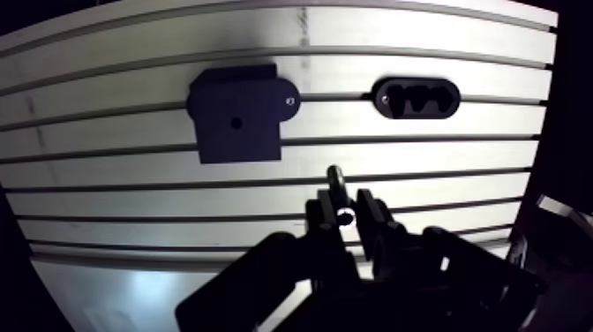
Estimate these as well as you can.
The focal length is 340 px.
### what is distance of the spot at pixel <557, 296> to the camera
1803 millimeters

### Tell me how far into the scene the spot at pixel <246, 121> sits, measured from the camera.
285 millimeters

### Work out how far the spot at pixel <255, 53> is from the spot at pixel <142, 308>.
432 millimeters

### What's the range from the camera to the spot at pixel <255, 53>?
332 millimeters

